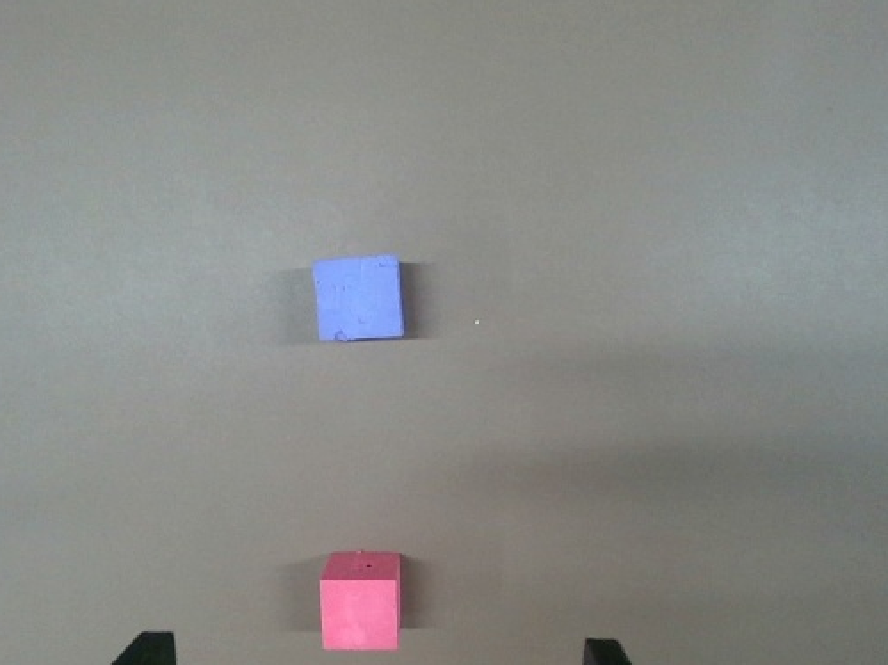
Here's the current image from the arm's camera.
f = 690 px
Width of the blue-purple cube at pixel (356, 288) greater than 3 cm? Yes.
